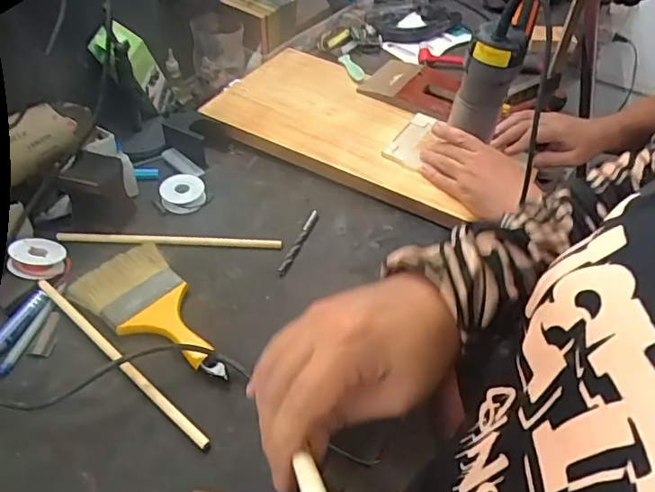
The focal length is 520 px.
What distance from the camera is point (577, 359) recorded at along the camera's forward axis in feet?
0.603

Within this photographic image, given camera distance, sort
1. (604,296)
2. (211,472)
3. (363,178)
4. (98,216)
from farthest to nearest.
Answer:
(363,178), (98,216), (211,472), (604,296)

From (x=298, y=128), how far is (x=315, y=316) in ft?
1.999

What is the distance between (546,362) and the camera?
0.202m

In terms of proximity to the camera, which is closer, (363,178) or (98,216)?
(98,216)

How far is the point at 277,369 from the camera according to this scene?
0.281 meters

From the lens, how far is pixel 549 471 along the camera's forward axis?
18.6 cm

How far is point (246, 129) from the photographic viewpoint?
33.02 inches

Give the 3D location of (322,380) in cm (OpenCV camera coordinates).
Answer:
(-0.2, 6.6, 25.7)

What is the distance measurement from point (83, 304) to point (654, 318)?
0.601 metres

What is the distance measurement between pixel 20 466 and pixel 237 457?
0.206 m

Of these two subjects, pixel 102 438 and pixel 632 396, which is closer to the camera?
pixel 632 396

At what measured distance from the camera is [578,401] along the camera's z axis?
17.9 cm

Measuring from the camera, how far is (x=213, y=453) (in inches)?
20.39

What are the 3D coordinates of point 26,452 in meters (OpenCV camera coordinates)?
(-0.294, 0.202, 0.508)

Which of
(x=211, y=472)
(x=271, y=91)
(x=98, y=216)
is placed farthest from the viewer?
(x=271, y=91)

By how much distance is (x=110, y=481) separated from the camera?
0.489 m

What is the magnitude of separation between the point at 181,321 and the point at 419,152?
438 mm

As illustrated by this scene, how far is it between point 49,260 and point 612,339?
0.652 meters

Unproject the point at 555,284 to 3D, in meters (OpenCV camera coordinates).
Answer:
(0.094, 0.016, 0.213)

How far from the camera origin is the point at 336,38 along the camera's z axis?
1078 mm

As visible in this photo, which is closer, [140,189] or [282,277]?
[282,277]

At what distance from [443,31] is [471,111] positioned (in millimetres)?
525
